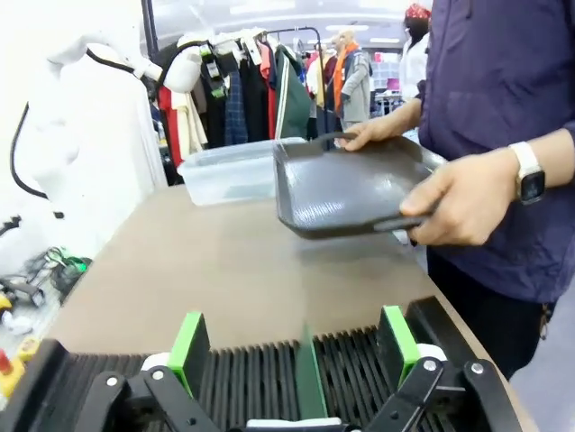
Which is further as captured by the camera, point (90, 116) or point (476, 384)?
point (90, 116)

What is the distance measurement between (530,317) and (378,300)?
0.868ft

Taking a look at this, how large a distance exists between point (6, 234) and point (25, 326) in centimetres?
63.0

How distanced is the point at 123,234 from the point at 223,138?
1.362 metres

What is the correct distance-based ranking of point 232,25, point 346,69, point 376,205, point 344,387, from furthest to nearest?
point 232,25 → point 346,69 → point 376,205 → point 344,387

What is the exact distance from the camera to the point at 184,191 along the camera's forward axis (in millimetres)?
938

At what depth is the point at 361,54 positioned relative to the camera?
2.922 metres

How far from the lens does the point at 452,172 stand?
31.0 centimetres

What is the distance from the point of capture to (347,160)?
0.627m

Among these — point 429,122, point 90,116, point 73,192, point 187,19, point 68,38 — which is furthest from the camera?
point 187,19

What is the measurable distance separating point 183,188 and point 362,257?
2.150ft

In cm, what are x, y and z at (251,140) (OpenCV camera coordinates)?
(-21.6, -46.1, 193.6)

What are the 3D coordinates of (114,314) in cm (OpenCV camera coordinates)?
(-26.3, 14.7, 42.9)

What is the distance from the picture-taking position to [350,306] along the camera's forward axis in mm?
398

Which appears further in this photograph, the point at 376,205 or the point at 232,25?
the point at 232,25

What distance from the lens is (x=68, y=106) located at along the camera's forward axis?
2.546ft

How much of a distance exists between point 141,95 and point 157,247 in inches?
70.86

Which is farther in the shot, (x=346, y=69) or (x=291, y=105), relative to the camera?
(x=346, y=69)

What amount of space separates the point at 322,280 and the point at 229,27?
6.642 m

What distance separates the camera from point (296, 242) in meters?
0.572

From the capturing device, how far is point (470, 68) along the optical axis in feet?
1.241

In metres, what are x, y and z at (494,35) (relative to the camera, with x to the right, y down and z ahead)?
(0.272, -0.240, 0.320)

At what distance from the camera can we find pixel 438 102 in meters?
0.468
